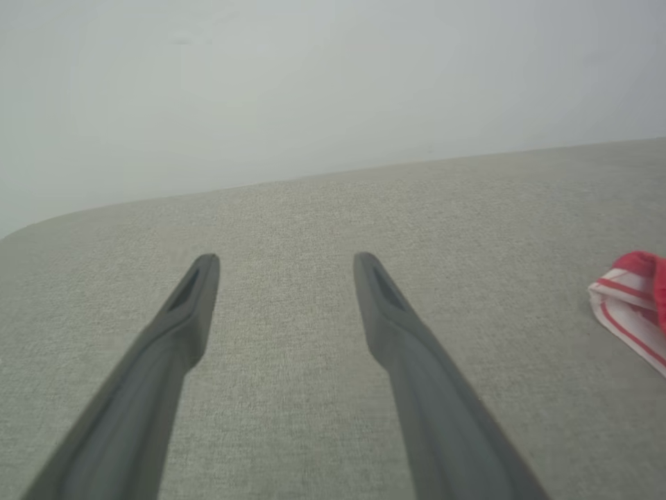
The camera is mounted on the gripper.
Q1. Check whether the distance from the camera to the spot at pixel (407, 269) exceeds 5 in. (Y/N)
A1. Y

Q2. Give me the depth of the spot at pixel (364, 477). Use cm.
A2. It's roughly 15.5 cm from the lens.

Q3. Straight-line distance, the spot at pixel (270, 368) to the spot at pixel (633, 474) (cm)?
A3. Somewhere around 17.4 cm.

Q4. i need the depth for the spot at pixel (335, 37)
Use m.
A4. It's roughly 0.499 m from the lens.

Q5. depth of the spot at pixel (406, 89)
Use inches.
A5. Roughly 21.9 in.

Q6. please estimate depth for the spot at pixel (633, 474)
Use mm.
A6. The depth is 150 mm.

